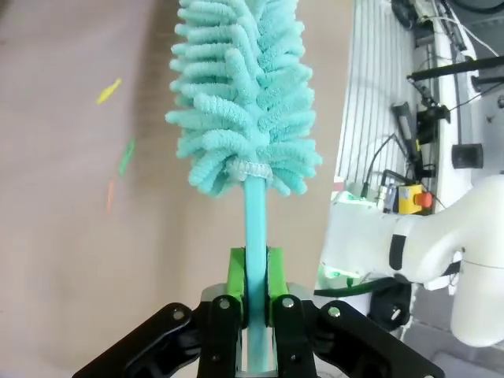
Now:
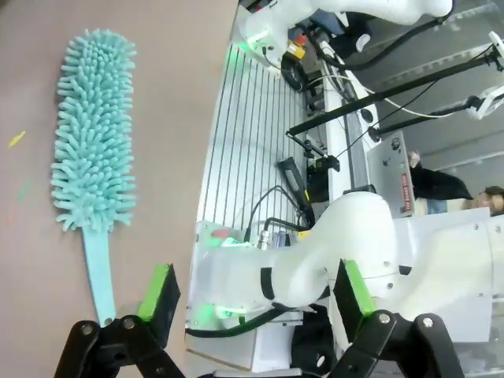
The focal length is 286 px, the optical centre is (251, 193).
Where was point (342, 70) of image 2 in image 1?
[448, 11]
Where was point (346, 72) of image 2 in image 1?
[451, 13]
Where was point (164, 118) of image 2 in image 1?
hidden
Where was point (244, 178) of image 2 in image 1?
[361, 123]
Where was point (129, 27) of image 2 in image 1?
out of view
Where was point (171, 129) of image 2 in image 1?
hidden
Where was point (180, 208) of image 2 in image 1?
hidden
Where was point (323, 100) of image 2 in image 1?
[431, 41]
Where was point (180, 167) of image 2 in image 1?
hidden
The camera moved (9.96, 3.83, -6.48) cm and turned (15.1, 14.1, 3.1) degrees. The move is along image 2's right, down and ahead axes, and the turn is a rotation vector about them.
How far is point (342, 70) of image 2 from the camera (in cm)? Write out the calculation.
In image 1: (448, 11)
Lens distortion: too large to triangulate
Depth by eye ≈ 108.5 cm
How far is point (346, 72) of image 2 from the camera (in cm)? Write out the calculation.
In image 1: (451, 13)
Lens distortion: too large to triangulate
Depth by eye ≈ 108.8 cm
